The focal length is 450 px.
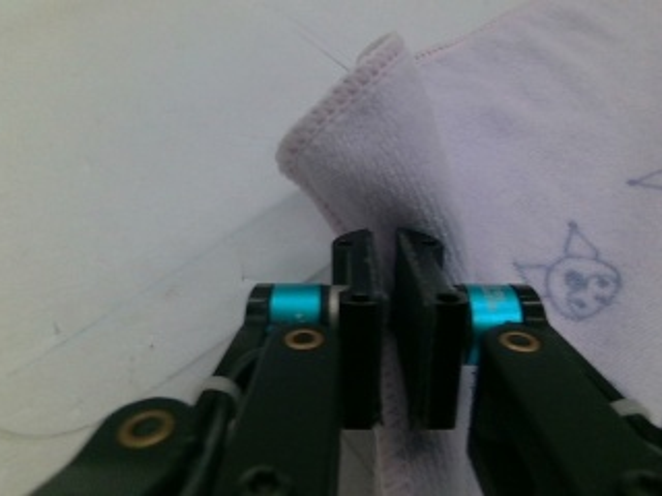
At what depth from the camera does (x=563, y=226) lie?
11.6 centimetres

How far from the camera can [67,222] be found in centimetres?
13.0

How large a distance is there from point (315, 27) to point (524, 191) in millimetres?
111

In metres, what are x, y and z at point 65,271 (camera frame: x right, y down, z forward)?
(-0.072, 0.006, 0.122)

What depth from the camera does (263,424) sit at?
0.054 meters

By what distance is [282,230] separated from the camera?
0.129 metres

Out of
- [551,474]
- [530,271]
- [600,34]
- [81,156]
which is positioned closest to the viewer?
[551,474]

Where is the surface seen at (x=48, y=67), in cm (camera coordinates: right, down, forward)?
(-10.6, -6.8, 17.0)

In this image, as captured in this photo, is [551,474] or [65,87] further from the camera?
[65,87]

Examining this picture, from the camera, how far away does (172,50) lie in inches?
6.88

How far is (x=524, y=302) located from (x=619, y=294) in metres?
0.057

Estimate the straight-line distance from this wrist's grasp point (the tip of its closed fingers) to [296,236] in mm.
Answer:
26

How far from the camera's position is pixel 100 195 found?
136 millimetres

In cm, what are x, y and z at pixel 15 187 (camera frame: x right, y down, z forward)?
(-9.6, -1.9, 13.8)

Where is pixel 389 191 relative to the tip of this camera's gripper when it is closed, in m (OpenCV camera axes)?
(0.003, -0.021, -0.004)

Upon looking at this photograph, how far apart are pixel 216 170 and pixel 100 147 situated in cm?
4.0

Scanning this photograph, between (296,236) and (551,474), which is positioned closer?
(551,474)

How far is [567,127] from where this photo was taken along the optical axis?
0.148 metres

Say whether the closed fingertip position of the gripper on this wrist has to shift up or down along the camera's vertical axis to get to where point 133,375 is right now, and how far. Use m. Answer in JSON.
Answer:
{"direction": "down", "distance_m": 0.023}

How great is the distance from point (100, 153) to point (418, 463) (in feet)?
0.429

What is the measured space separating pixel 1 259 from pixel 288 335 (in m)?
0.099

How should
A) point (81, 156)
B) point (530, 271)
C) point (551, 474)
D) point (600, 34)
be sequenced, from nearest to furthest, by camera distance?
point (551, 474), point (530, 271), point (81, 156), point (600, 34)

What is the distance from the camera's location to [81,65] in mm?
170

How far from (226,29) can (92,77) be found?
0.180 feet

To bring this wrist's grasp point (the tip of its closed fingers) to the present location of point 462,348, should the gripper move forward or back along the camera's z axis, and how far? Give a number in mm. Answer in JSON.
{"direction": "back", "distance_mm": 37}

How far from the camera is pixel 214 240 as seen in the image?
0.416 ft

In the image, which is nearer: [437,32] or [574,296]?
[574,296]
